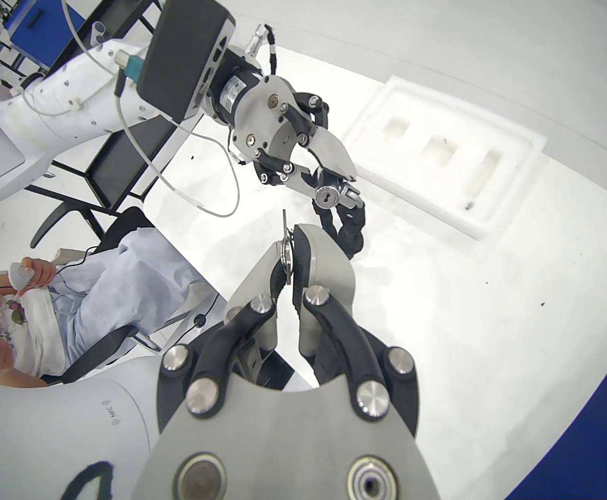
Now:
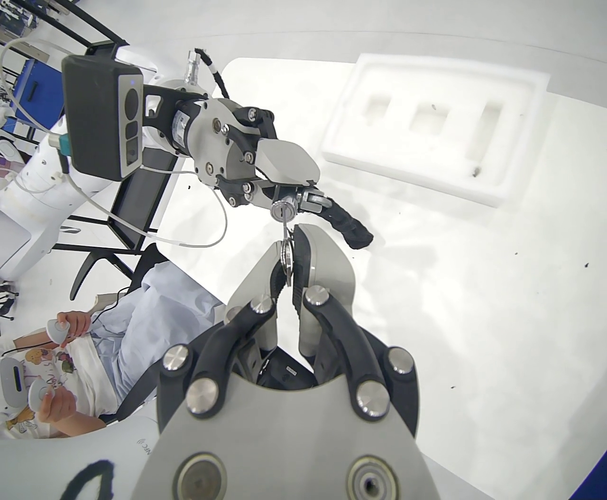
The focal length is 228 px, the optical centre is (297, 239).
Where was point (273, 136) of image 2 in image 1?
[325, 127]
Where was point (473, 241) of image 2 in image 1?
[453, 266]
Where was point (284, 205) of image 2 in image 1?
[332, 191]
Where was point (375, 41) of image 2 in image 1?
[394, 66]
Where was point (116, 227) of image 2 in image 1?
[93, 182]
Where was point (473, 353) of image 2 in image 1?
[435, 363]
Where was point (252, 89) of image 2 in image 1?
hidden
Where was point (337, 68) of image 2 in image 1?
[365, 83]
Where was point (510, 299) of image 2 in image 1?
[475, 321]
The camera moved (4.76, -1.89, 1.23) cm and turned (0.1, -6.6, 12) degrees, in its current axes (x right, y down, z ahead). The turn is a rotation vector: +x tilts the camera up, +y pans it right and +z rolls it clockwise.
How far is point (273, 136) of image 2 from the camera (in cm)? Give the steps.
Same point in image 1: (325, 127)
Lens distortion: small
Corrected for the turn = (325, 127) rotated by (-0.1, 6.6, -12) degrees = (327, 120)
Shift in x = 327 − 273 = 54 px
Pixels from centre = 327 − 297 = 30 px
Depth = (focal length × move right − pixels from centre × move ahead) ÷ shift = (228 × 4.76 − 30 × 1.23) ÷ 54 = (1085.28 − 36.9) ÷ 54 = 1048.38 ÷ 54 = 19.4 cm
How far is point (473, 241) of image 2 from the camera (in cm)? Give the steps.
Same point in image 1: (453, 266)
Lens distortion: too large to triangulate
Depth by eye ≈ 34.6 cm
